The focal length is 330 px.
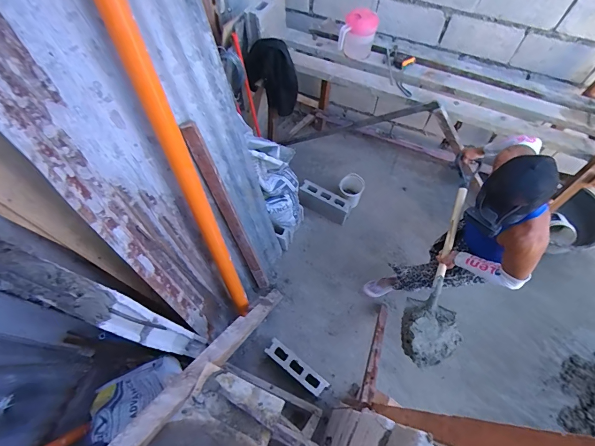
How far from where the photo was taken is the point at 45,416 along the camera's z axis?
5.096 ft

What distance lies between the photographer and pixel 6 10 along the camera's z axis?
0.846 m

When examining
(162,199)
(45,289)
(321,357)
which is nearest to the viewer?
(45,289)

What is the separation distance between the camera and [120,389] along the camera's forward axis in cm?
175.2

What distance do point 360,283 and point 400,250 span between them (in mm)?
384

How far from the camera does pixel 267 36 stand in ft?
6.223

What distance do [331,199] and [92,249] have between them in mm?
1627

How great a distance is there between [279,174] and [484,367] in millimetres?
1780

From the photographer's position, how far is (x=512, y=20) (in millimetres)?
1935

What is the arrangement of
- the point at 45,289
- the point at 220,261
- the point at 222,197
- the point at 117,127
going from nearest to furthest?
the point at 45,289 → the point at 117,127 → the point at 222,197 → the point at 220,261

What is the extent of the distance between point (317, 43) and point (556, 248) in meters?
2.131

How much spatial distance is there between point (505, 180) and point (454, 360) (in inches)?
54.30

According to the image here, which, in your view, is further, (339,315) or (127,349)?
(339,315)

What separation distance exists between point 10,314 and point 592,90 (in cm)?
307.4

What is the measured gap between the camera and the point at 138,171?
48.99 inches

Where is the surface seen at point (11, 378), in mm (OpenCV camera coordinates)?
(-1143, 622, 1310)

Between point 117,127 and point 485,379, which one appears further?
point 485,379

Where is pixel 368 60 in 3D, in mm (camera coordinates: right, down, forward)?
(414, -952, 1920)

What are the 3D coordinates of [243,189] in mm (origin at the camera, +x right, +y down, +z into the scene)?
(-285, -180, 1739)

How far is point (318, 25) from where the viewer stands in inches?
86.67

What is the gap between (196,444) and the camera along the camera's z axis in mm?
1050

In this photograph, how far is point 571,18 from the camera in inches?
70.94
